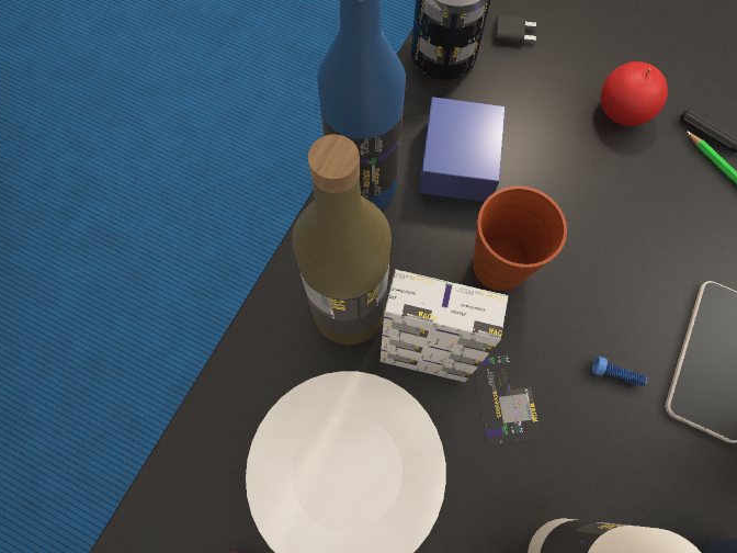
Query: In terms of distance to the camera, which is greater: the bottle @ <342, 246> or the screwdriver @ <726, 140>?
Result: The screwdriver.
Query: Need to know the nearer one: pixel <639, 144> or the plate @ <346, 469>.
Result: The plate @ <346, 469>.
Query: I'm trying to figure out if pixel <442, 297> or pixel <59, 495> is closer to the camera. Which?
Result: Pixel <442, 297>.
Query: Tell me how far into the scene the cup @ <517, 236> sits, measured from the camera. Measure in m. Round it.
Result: About 0.63m.
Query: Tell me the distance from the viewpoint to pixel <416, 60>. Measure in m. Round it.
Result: About 0.72m.
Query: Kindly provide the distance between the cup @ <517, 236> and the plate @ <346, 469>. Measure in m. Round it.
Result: About 0.30m.
